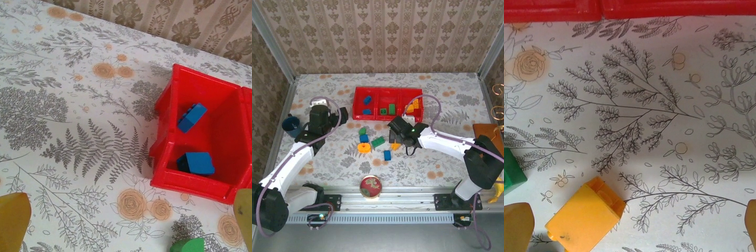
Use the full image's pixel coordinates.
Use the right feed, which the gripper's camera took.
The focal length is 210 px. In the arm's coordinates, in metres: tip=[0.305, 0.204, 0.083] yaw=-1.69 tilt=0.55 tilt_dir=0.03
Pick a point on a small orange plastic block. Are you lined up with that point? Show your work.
Small orange plastic block: pixel (584, 223)
Spot straight below the gripper: (647, 187)
Offset right in the image ~ -0.038 m
Offset up in the image ~ -0.018 m
Image right, in the arm's axes = (cos(yaw), sin(yaw)) = (cos(-1.69), sin(-1.69)) = (-0.119, -0.993)
Image up, in the arm's axes = (-sin(yaw), cos(yaw)) = (0.993, -0.119)
Move = offset right * image right + offset up * image up = -0.038 * (-0.119, -0.993) + (-0.018) * (0.993, -0.119) = (-0.013, 0.040) m
Goal = tip + move = (0.305, 0.204) + (-0.013, 0.040) = (0.292, 0.244) m
Length of the move = sqrt((-0.013)**2 + 0.040**2) = 0.042 m
Lined up (within 0.02 m)? 0.042 >= 0.02, so no
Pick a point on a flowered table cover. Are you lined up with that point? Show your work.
Flowered table cover: pixel (691, 70)
Spot straight below the gripper: (647, 187)
Offset right in the image ~ 0.036 m
Offset up in the image ~ 0.089 m
Image right, in the arm's axes = (cos(yaw), sin(yaw)) = (cos(-1.69), sin(-1.69)) = (-0.119, -0.993)
Image up, in the arm's axes = (-sin(yaw), cos(yaw)) = (0.993, -0.119)
Move = offset right * image right + offset up * image up = 0.036 * (-0.119, -0.993) + 0.089 * (0.993, -0.119) = (0.084, -0.046) m
Goal = tip + move = (0.305, 0.204) + (0.084, -0.046) = (0.389, 0.158) m
Length of the move = sqrt(0.084**2 + (-0.046)**2) = 0.096 m
Lined up (within 0.02 m)? 0.096 >= 0.02, so no
